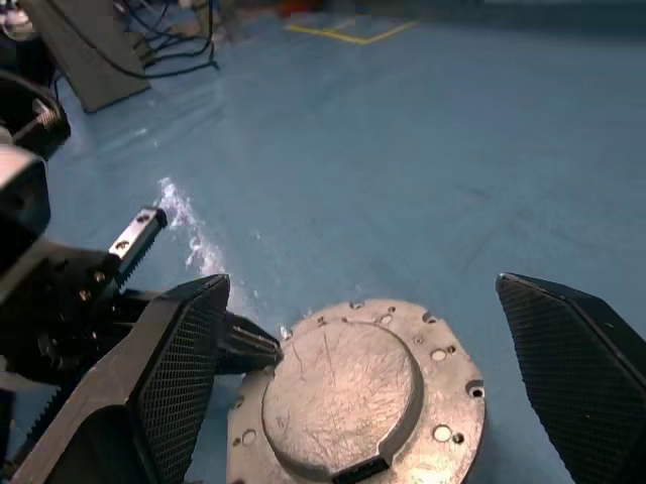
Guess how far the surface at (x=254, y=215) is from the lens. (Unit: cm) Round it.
30
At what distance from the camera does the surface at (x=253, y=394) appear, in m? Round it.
0.15
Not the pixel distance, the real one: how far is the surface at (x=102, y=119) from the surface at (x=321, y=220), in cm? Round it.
48
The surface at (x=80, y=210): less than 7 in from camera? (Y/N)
N.
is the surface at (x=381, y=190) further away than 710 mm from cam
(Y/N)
N.
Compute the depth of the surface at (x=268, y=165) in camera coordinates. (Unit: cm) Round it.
36
